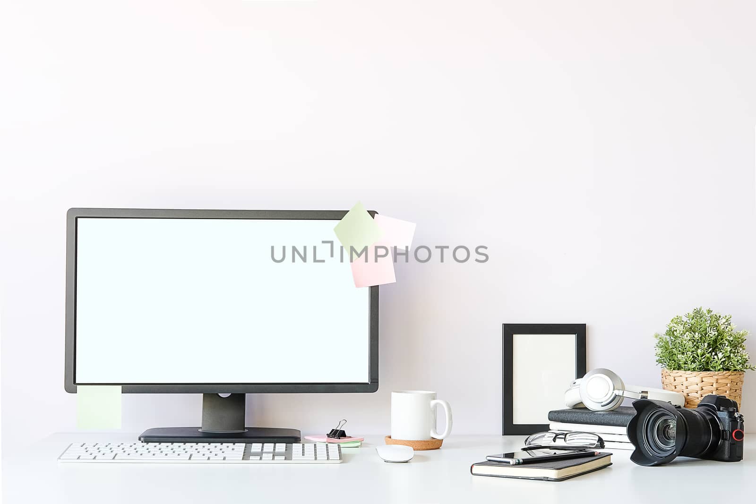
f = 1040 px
the depth at the notebook near (544, 468)? Answer: 1.48 meters
Report the depth value at the black dslr camera near (686, 431). Answer: 1.55 meters
Need depth of the monitor stand near (221, 425) from the camera. Answer: 1.77 meters
Find out if the computer monitor near (215, 311) is farther than 0.9 meters from the camera Answer: yes
Please report the distance between the lens and the white headphone near (612, 391). Answer: 1.67 meters
The spot at pixel (447, 234) is how far from the camera? Answer: 1.91 meters
